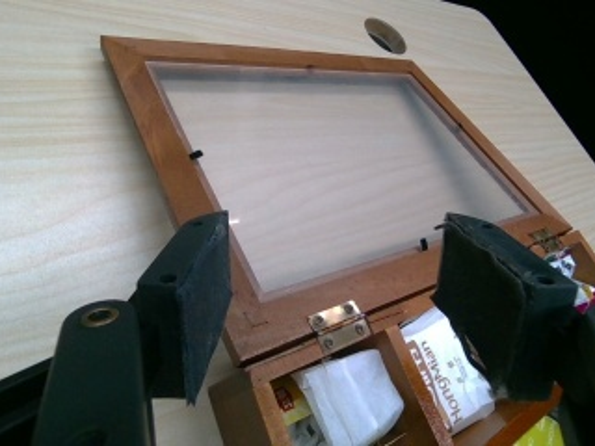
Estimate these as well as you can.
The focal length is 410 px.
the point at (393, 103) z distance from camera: 34 cm
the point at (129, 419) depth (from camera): 5 cm
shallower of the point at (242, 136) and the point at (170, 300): the point at (170, 300)
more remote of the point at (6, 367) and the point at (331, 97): the point at (331, 97)
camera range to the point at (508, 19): 65 cm
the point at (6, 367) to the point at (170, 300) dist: 12 cm
